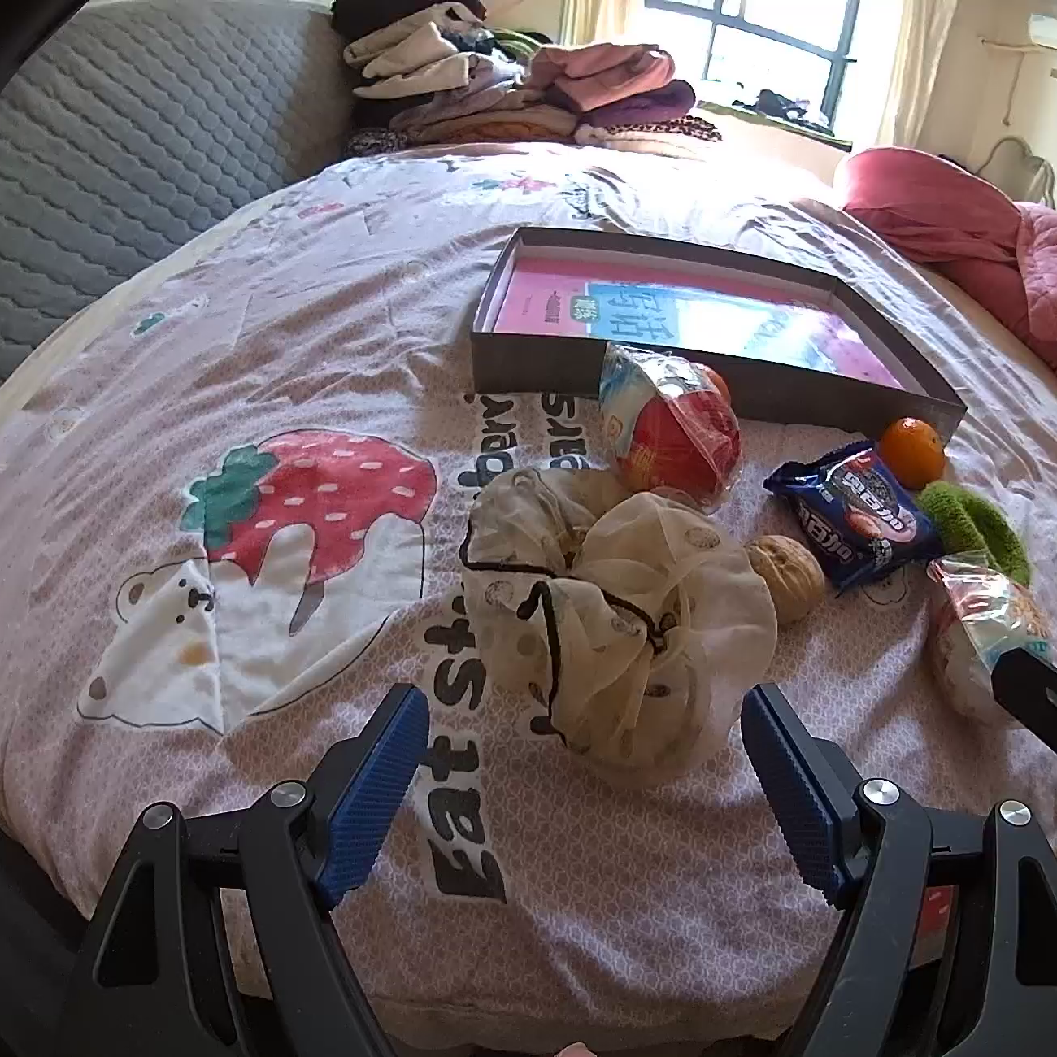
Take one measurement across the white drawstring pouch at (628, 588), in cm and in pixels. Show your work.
True span: about 7.0 cm
Edge pixels: (532, 695), (698, 512)
Apparent span = sqrt((698 - 532)^2 + (695 - 512)^2) = 247 px
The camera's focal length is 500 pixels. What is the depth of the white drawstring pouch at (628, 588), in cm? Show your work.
Depth = focal length * true span / apparent span = 500 * 7.0 / 247 = 14.2 cm
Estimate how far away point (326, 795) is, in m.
0.07
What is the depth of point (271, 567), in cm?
16.7
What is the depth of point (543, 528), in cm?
15.6
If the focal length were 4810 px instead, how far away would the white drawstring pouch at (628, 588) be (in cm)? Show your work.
Depth = focal length * true span / apparent span = 4810 * 7.0 / 247 = 136.3 cm
